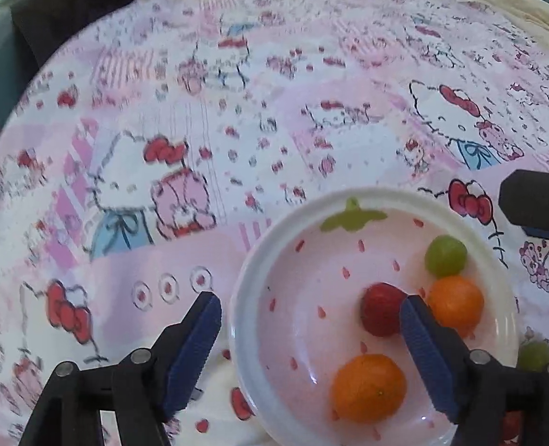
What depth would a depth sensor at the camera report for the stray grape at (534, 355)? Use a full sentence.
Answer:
Along the camera's viewing axis, the stray grape at (534, 355) is 12.7 cm out.
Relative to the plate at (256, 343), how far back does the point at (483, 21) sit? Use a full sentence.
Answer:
The depth of the point at (483, 21) exceeds that of the plate at (256, 343) by 30.0 cm.
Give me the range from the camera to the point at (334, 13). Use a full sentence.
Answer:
The camera depth at the point at (334, 13) is 39.5 cm.
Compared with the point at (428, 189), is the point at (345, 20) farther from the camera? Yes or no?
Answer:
Yes.
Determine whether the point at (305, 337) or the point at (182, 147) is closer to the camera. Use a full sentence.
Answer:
When the point at (305, 337) and the point at (182, 147) are compared by distance to the camera, the closer is the point at (305, 337).
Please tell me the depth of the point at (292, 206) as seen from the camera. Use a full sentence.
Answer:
The camera sees the point at (292, 206) at a depth of 20.9 cm.
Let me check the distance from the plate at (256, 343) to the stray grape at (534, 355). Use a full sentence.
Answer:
The real-world distance between the plate at (256, 343) and the stray grape at (534, 355) is approximately 19.8 cm.
